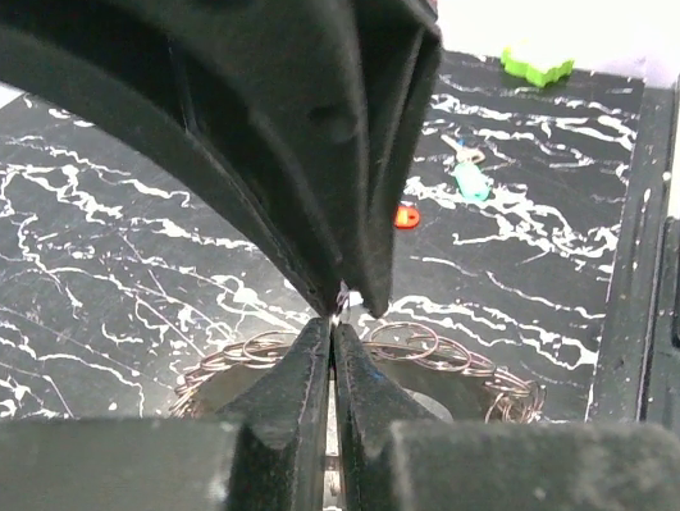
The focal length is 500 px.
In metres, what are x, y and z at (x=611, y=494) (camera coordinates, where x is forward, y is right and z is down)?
(0.031, 0.017, 0.015)

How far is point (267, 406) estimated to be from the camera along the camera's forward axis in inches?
3.25

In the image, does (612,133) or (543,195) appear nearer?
(543,195)

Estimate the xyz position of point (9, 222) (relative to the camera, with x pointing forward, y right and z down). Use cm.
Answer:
(47.6, -31.7, -3.2)

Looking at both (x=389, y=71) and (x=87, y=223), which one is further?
(x=87, y=223)

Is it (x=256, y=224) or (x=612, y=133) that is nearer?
(x=256, y=224)

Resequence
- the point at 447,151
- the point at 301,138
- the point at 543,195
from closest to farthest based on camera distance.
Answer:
the point at 301,138 < the point at 543,195 < the point at 447,151

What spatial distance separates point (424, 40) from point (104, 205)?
17.56 inches

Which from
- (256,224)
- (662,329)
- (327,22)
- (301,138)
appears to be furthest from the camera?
(662,329)

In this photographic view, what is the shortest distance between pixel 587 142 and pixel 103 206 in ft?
1.551

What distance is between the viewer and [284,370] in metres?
0.102

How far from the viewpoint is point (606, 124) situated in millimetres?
506

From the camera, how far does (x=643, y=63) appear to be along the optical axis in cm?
57.3

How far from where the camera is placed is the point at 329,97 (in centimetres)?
8.1

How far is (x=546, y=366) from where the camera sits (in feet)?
1.102

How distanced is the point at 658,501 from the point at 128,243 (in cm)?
46.3

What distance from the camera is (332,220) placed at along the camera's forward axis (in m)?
0.112

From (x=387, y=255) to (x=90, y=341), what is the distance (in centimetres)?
32.3

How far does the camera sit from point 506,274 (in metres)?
0.391

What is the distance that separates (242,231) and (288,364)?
36 millimetres

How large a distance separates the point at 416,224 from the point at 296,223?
312 millimetres

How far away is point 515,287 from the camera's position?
1.252 ft

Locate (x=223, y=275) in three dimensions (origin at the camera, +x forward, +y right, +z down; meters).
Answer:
(0.411, -0.095, 0.017)
